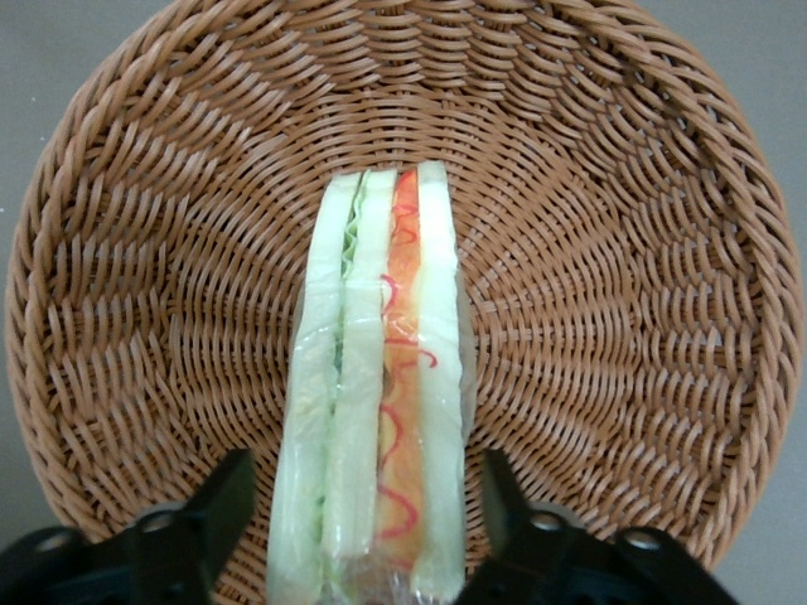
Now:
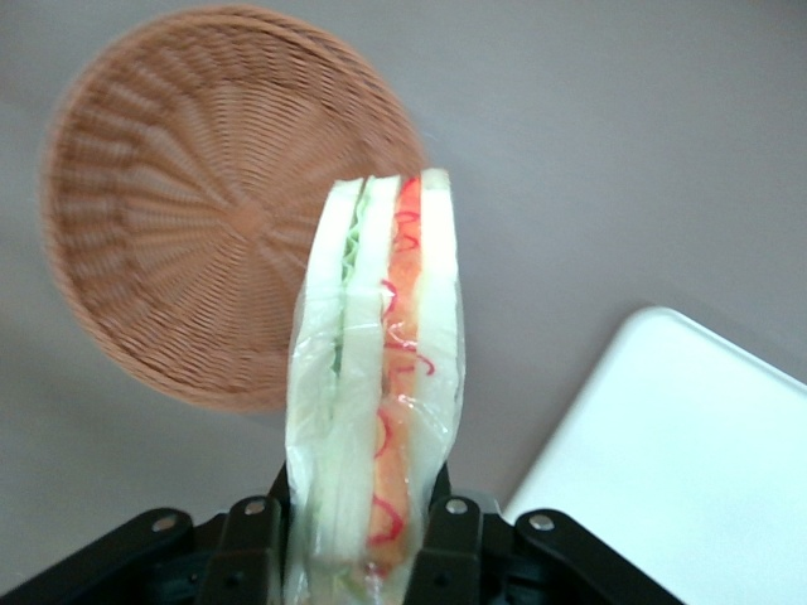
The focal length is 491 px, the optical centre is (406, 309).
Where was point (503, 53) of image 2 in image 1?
out of view
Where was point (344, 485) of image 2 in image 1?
moved
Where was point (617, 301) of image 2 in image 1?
out of view
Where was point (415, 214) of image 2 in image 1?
moved
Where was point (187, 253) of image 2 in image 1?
[272, 370]
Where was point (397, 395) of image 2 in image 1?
moved
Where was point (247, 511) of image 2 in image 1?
on the gripper
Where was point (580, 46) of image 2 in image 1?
out of view
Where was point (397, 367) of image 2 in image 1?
moved
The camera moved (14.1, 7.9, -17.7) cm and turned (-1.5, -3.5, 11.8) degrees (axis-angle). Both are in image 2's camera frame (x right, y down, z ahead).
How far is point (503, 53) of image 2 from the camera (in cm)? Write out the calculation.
Match in image 1: out of view, so can't triangulate
Depth by eye ~ 38.7 cm
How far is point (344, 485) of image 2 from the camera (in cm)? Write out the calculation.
Match in image 1: it moved, so can't triangulate
Depth by eye ~ 12.6 cm
